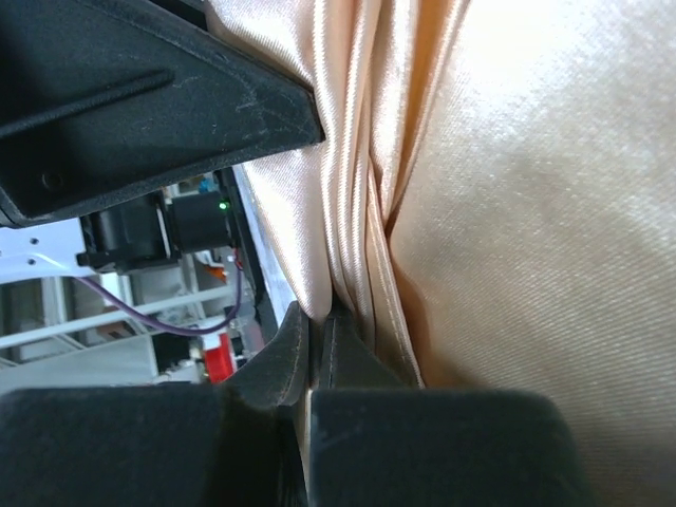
Q: How far apart are the spot at pixel (262,258) and the spot at pixel (504,235) in real space, point to point (cm)? Round it.
A: approx. 31 centimeters
Q: I need to know which of the spot at pixel (356,119) and the spot at pixel (99,327) is farther from the camera.
A: the spot at pixel (99,327)
Q: Work out how far the spot at pixel (30,325) is from the camera's viewpoint. Report lengths in cm. Round it.
A: approx. 195 centimeters
Q: Determine the distance from the spot at pixel (438,250) to the spot at pixel (124,92). Report lengths in cm. Round it.
A: approx. 8 centimeters
Q: What depth would a depth sensor at the camera report for the spot at pixel (262,258) (cm)? Round it.
A: approx. 37 centimeters
Q: depth of the spot at pixel (124,92)
Report lengths in cm. Round it.
A: approx. 10 centimeters
